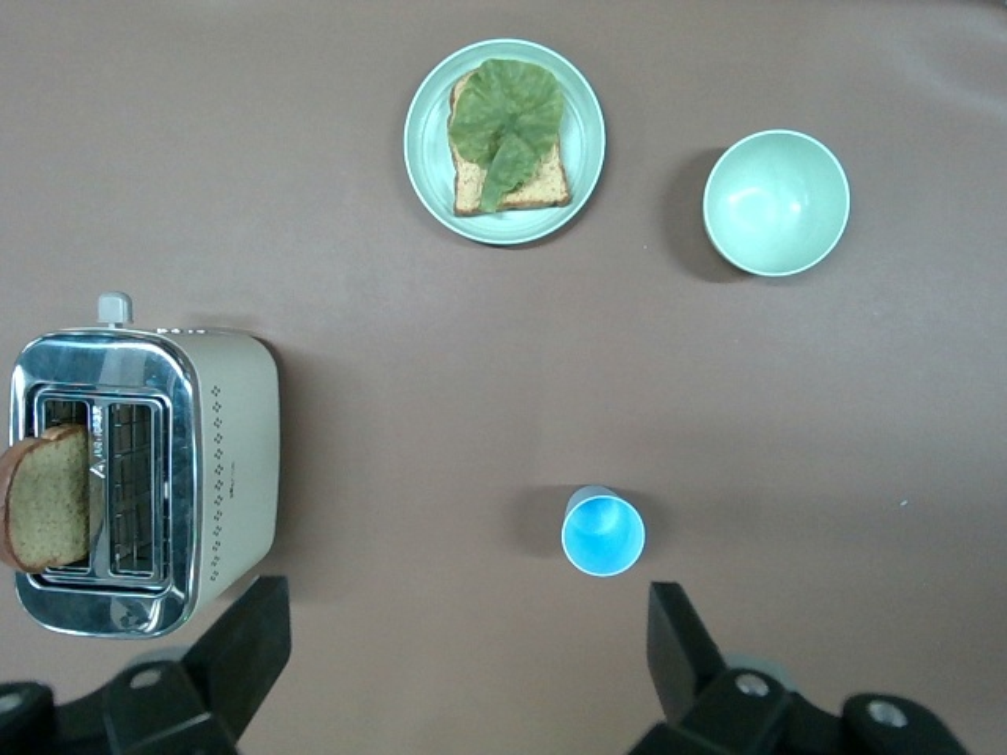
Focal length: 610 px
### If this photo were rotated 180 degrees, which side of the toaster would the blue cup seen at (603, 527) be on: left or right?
Left.

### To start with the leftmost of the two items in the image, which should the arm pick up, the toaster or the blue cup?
The toaster.

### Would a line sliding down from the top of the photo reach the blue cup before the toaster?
No.

